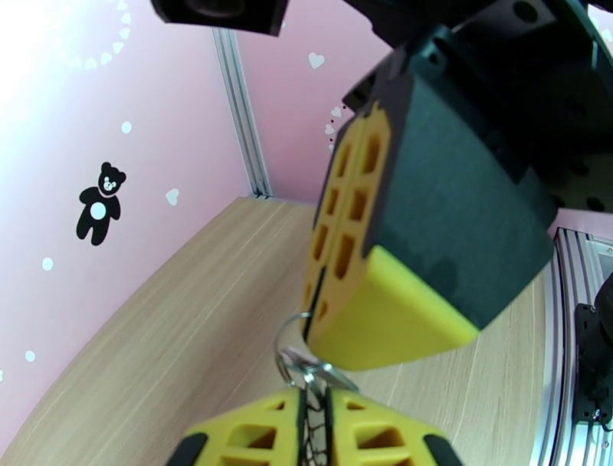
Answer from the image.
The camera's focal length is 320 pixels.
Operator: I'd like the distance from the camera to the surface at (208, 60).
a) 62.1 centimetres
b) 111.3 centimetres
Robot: a
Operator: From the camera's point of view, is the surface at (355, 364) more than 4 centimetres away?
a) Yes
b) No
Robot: a
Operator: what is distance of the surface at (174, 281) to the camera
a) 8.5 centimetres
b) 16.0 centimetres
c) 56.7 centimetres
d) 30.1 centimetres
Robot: c
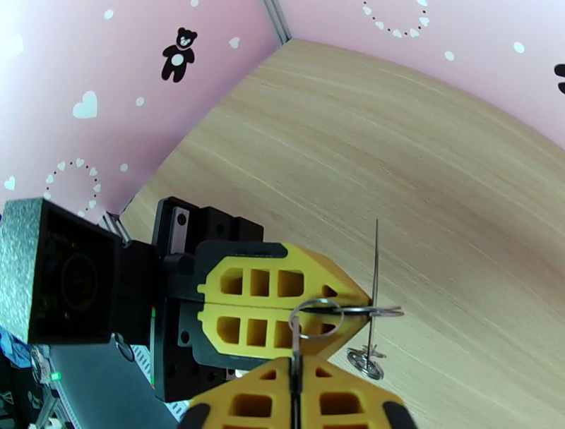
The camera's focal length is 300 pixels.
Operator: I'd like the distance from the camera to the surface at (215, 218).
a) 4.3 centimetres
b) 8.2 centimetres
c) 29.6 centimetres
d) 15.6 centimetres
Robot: d
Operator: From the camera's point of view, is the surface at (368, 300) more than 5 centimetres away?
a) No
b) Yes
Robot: b
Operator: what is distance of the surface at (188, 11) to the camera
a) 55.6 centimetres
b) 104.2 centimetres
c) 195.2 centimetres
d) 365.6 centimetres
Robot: a
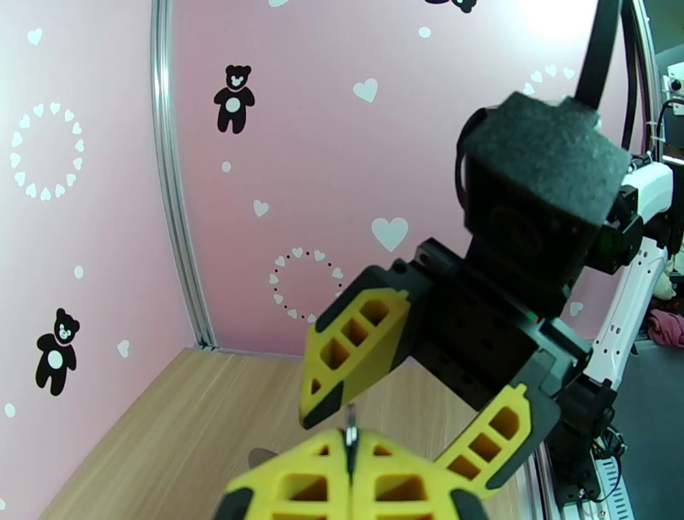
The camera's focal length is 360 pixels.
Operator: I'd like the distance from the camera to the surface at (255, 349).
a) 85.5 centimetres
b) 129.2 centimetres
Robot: a
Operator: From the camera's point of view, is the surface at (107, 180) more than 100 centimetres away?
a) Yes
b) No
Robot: b
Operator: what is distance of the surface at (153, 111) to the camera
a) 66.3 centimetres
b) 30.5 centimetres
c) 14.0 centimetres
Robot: a
